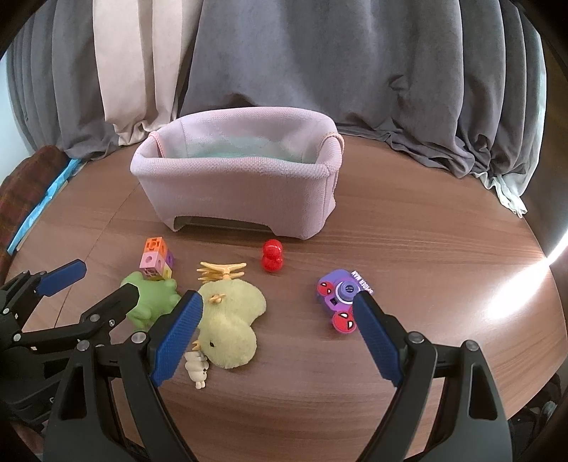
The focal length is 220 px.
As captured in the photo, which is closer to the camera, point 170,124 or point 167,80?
point 170,124

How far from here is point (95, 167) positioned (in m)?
0.448

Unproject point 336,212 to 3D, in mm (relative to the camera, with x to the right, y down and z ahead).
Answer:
(80, -26, 294)

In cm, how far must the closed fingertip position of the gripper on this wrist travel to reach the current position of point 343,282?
8.8

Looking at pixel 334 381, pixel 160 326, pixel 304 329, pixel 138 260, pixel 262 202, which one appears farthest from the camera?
pixel 138 260

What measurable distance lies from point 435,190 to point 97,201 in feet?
2.224

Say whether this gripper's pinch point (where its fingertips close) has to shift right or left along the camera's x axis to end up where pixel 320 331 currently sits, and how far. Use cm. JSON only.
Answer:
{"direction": "right", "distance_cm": 3.8}

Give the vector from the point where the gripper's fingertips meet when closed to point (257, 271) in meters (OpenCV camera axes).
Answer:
(-0.023, 0.007, 0.103)

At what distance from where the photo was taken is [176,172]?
7.36 inches

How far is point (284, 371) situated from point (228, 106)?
538 mm

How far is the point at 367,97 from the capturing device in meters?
0.383

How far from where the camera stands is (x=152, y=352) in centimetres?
6.1

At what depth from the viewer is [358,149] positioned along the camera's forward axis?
0.430 metres

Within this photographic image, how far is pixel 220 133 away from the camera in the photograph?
28.9cm

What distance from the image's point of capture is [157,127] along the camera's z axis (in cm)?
48.0

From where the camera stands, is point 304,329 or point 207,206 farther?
point 207,206

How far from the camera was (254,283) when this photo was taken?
223 mm

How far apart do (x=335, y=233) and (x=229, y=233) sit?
0.439 ft

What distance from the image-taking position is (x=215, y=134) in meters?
0.289

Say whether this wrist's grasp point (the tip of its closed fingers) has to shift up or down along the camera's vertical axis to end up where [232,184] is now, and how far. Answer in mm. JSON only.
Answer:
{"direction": "up", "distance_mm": 79}

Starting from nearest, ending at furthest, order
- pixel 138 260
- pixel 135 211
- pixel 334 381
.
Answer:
pixel 334 381, pixel 138 260, pixel 135 211

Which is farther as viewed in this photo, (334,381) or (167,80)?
(167,80)

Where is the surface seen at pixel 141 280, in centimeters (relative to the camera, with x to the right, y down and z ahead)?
(-12.9, 4.7, 17.2)

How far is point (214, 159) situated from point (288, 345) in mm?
179

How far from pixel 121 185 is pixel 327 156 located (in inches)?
16.15

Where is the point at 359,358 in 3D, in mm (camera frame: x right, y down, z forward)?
(75, 116, 165)

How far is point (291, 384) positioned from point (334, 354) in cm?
4.7
